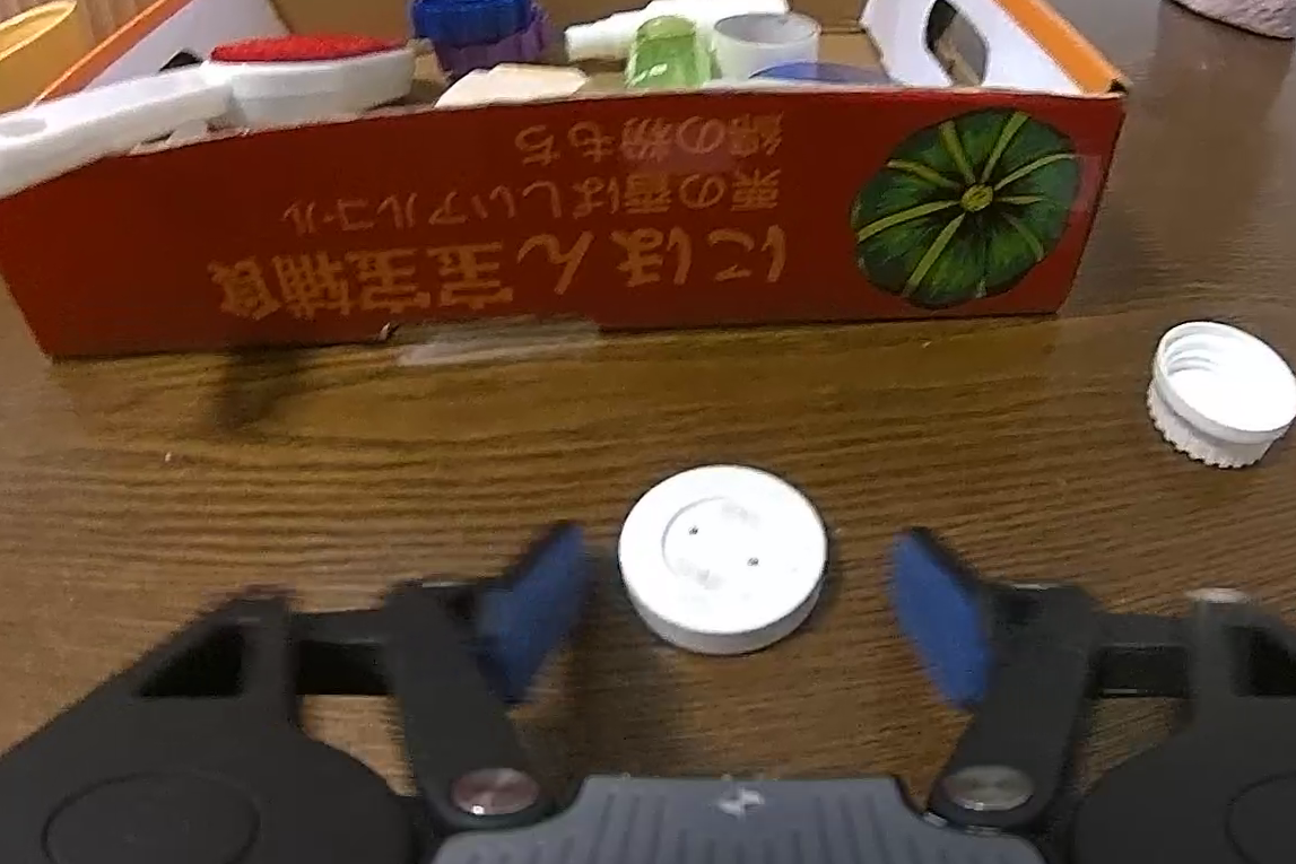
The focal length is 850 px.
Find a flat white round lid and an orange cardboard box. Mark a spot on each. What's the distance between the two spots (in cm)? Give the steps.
Flat white round lid: pixel (723, 573), depth ≈ 15.3 cm
Orange cardboard box: pixel (566, 218), depth ≈ 19.3 cm
Offset across the image ≈ 8.1 cm
Depth offset = 19.3 - 15.3 = 4.0 cm
Total distance = √(offset across the image² + depth offset²) = √(8.1² + 4.0²) = 9.0 cm
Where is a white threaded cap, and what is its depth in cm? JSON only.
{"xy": [1225, 395], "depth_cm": 18.7}
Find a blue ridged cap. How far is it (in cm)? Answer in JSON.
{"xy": [471, 16], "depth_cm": 31.6}
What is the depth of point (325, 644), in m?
0.086
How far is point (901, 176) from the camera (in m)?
0.193
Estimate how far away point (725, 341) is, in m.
0.220
